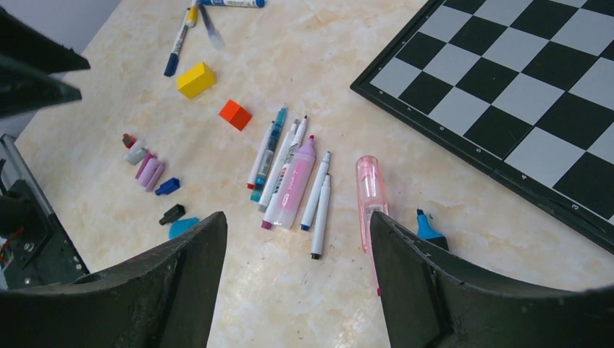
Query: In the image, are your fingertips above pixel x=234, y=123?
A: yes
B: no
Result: B
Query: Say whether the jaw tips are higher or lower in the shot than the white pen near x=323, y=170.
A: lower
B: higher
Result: A
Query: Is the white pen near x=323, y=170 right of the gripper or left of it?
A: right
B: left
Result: A
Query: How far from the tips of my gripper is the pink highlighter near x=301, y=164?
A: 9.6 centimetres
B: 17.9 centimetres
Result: B
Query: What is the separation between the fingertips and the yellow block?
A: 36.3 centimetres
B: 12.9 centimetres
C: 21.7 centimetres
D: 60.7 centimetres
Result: A
